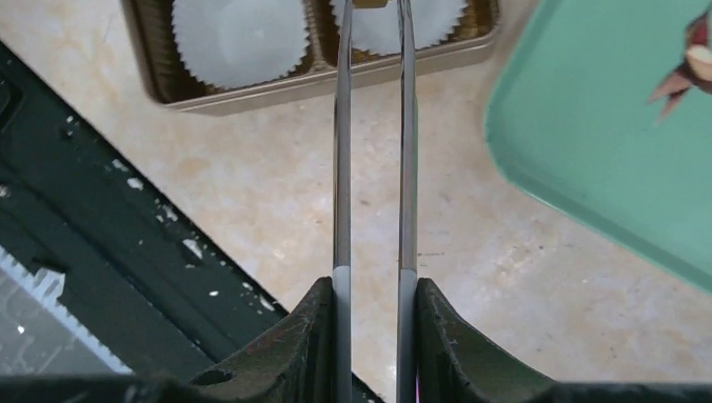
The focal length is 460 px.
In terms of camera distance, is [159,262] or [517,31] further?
[159,262]

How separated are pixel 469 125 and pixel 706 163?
0.479 feet

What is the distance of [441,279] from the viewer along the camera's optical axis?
30.5 centimetres

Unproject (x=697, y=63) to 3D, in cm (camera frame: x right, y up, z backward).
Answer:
(20.2, 8.2, -25.5)

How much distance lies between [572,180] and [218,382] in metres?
0.27

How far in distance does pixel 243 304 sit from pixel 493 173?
0.648 feet

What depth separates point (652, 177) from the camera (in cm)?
26.8

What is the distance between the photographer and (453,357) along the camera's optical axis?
8.0cm

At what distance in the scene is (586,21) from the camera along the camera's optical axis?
0.27 meters

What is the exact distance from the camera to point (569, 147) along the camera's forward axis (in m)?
0.28

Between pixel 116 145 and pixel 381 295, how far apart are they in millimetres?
215

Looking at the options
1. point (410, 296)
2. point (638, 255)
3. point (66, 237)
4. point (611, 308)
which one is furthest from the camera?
point (66, 237)

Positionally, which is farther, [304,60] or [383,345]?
[383,345]

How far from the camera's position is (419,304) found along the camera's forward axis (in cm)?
11.6

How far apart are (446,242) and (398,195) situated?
4.5cm

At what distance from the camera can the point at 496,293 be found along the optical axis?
29.9 cm

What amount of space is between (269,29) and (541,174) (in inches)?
7.51

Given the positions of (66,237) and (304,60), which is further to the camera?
(66,237)

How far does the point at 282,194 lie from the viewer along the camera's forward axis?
0.32 metres

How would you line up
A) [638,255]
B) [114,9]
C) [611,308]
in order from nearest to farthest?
[638,255], [611,308], [114,9]

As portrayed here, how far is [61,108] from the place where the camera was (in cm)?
33.8

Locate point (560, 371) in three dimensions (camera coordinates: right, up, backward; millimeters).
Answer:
(141, -118, -298)

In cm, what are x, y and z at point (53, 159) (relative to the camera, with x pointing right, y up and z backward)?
(-21.6, 3.0, -34.3)
